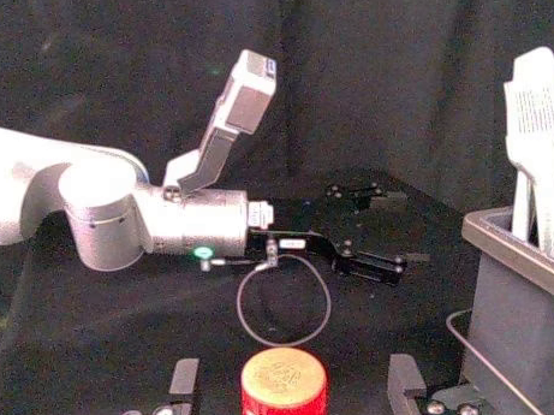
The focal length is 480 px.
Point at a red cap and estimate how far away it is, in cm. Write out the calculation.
Pixel: (283, 378)
Opposite edges: (242, 402), (326, 402)
Apparent size = 326 - 242 = 84 px
Actual size ≈ 2.8 cm
Distance = focal length · actual size / apparent size = 480 · 2.8 / 84 = 16.0 cm
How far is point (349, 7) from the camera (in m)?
0.765
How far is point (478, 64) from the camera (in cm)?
82.5
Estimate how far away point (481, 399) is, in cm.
35.1
